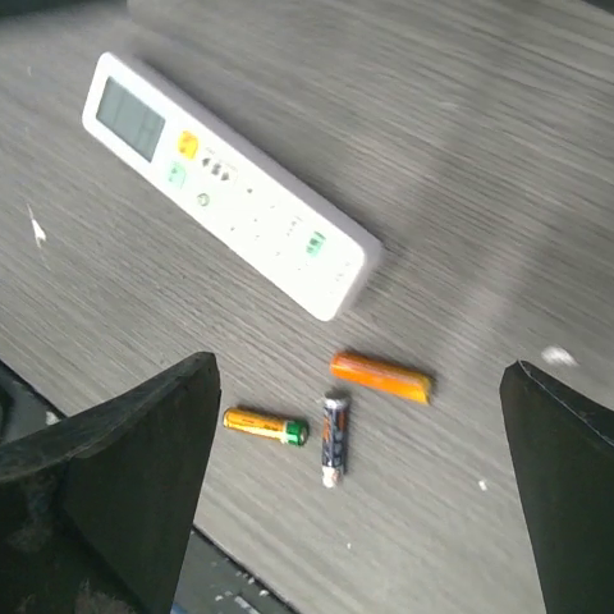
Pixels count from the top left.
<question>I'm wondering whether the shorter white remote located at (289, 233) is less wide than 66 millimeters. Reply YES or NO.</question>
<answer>YES.</answer>
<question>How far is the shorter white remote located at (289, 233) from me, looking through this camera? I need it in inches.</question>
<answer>Approximately 8.3 inches.</answer>
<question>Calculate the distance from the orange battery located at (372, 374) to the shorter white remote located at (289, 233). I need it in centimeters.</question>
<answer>Approximately 6.5 centimeters.</answer>
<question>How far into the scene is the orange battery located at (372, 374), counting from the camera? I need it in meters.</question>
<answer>Approximately 0.223 meters.</answer>
